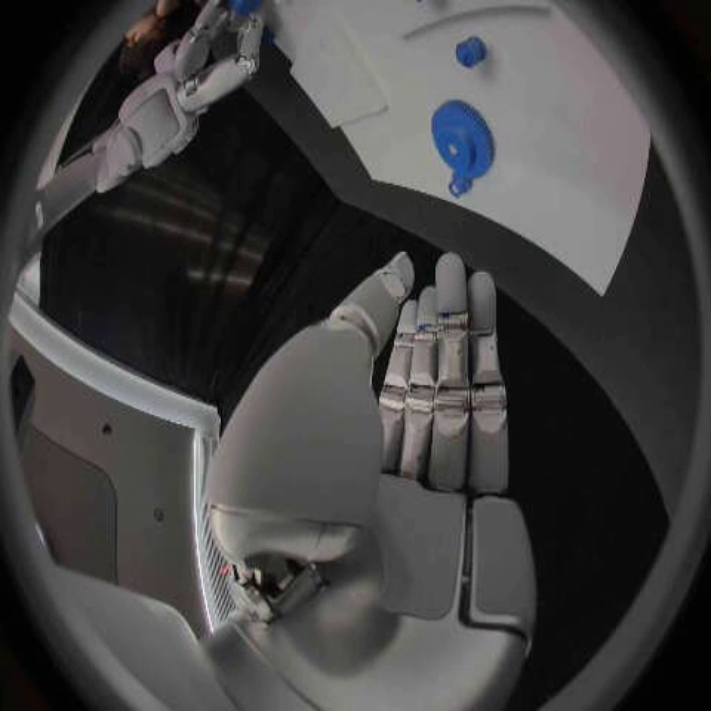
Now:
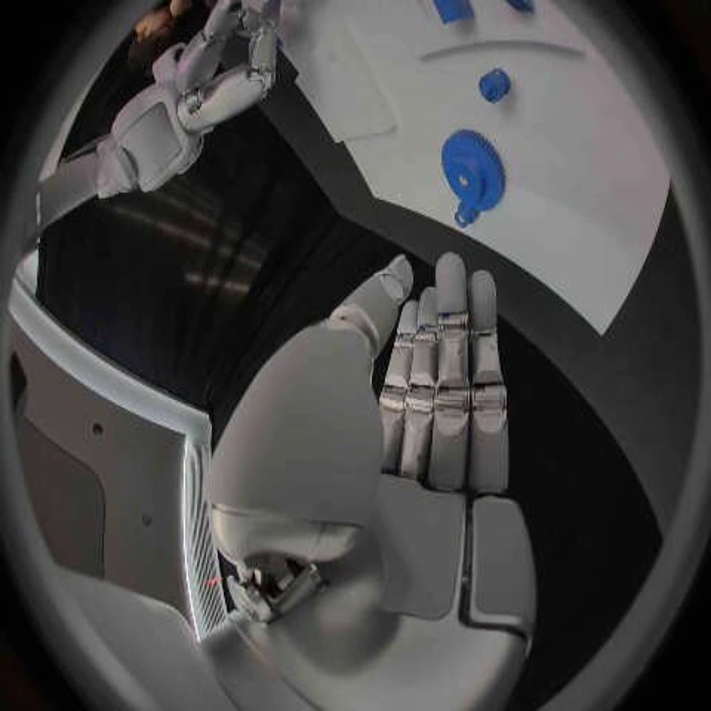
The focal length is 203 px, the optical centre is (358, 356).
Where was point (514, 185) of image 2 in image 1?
[503, 152]
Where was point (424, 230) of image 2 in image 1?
[421, 207]
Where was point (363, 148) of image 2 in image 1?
[359, 132]
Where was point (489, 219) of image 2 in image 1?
[482, 188]
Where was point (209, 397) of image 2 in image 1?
[216, 392]
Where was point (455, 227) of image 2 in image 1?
[450, 199]
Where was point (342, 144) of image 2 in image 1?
[339, 129]
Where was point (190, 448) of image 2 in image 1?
[199, 442]
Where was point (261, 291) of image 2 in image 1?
[262, 285]
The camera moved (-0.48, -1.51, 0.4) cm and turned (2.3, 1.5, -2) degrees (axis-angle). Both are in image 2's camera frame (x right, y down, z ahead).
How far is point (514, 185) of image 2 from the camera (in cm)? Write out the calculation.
In image 1: (503, 152)
Lens distortion: too large to triangulate
Depth by eye ~ 10.5 cm
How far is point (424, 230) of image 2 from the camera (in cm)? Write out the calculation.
In image 1: (421, 207)
Lens distortion: too large to triangulate
Depth by eye ~ 29.1 cm
